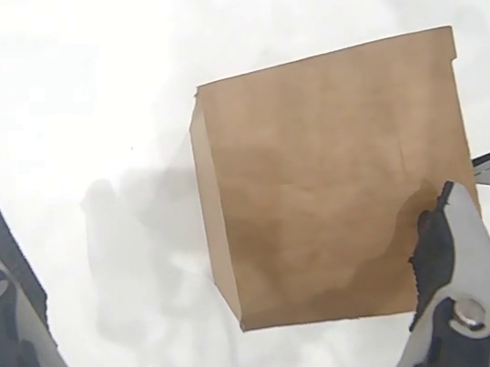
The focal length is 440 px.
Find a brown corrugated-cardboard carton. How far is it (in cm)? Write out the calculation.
Position in the image: (319, 158)
Edges: (317, 56), (357, 316)
Apparent span = sqrt((357 - 317)**2 + (316 - 56)**2) = 263 px
True span ~ 8.0 cm
Distance = focal length * true span / apparent span = 440 * 8.0 / 263 = 13.4 cm
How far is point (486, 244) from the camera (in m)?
0.10
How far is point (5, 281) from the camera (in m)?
0.08
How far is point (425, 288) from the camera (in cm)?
9.9
